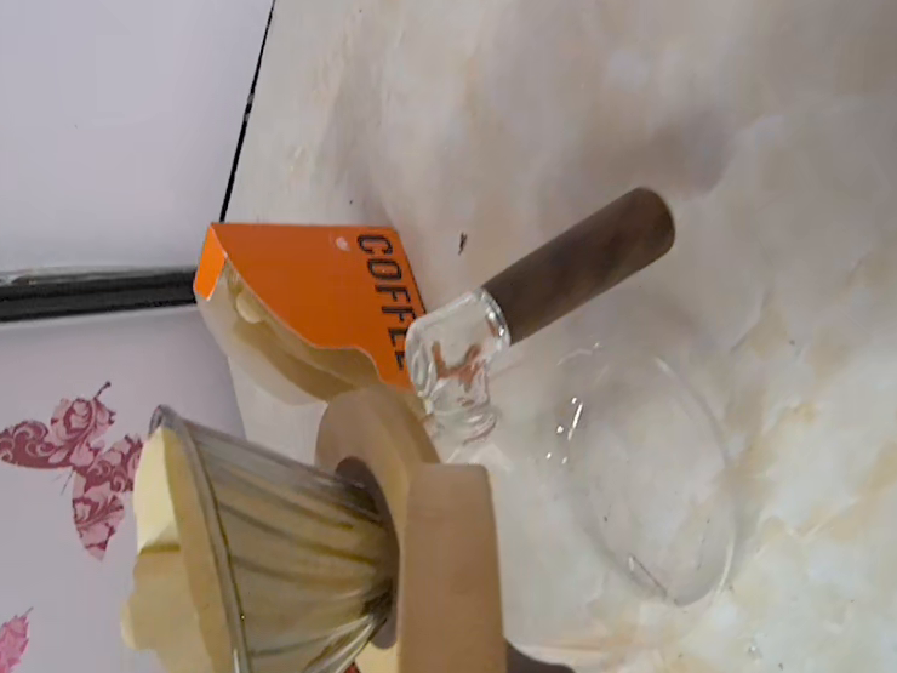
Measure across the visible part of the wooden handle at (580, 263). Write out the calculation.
Actual size ≈ 6.1 cm
Opposite edges: (502, 312), (668, 209)
Size in pixels = √((668 - 502)² + (312 - 209)²) = 195 px
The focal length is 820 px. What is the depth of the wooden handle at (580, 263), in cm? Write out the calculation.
Distance = focal length · actual size / size in pixels = 820 · 6.1 / 195 = 25.7 cm
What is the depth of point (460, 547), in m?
0.101
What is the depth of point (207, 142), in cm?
81.4
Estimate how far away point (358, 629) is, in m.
0.246
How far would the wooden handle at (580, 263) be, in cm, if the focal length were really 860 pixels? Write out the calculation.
Distance = focal length · actual size / size in pixels = 860 · 6.1 / 195 = 26.9 cm
